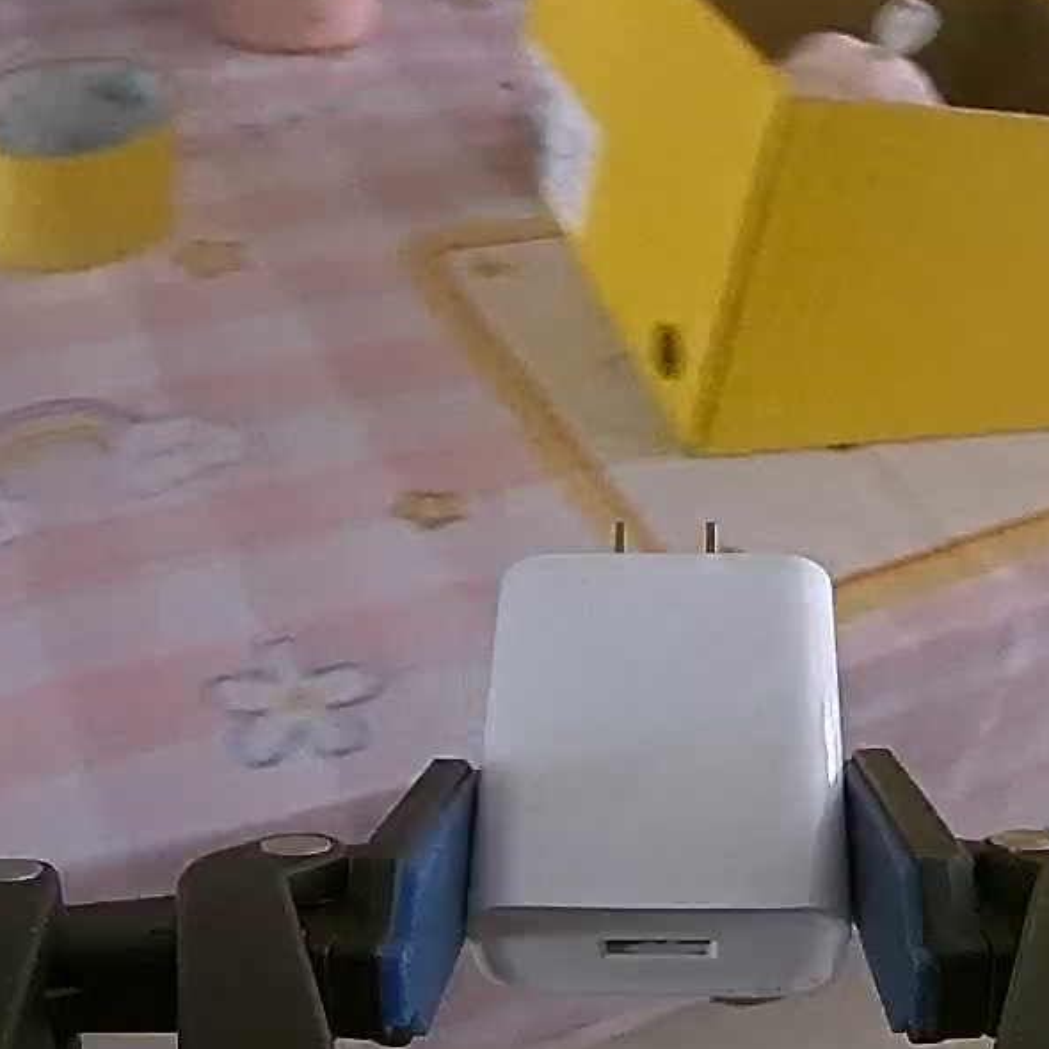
distance from camera to the white plug charger (cm): 14
true width of the white plug charger (cm): 4
